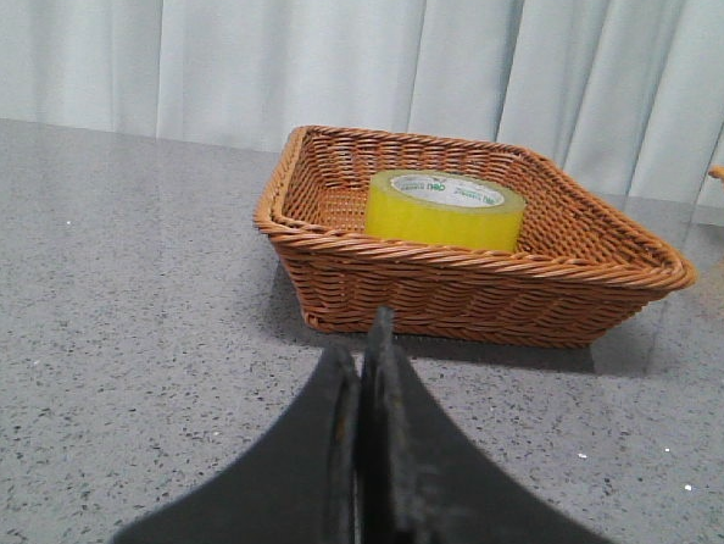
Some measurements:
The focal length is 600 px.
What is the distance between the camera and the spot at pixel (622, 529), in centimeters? 23.1 centimeters
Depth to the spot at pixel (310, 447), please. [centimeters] 8.0 centimeters
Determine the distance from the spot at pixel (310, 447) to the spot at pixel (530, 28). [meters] 0.730 meters
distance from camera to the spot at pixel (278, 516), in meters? 0.063 meters
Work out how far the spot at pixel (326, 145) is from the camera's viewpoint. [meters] 0.590 meters
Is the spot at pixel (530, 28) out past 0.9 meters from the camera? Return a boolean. false
